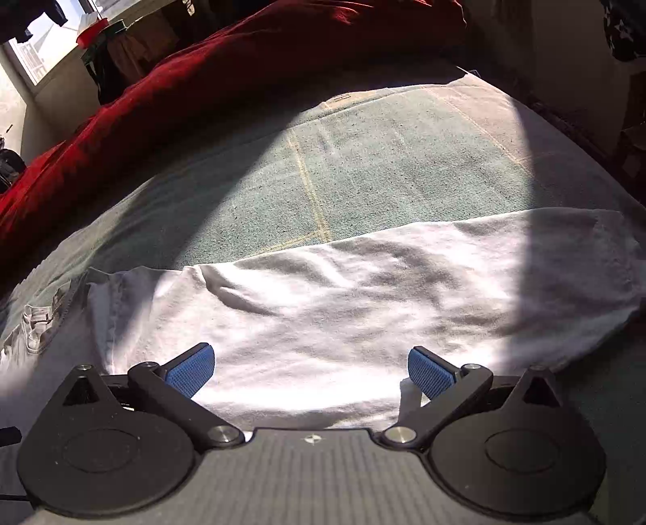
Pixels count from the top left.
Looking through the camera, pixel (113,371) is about 199 mm away.
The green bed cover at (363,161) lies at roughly 267 mm from the camera.
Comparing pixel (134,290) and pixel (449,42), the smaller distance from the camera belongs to pixel (134,290).
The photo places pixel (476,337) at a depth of 148 mm.
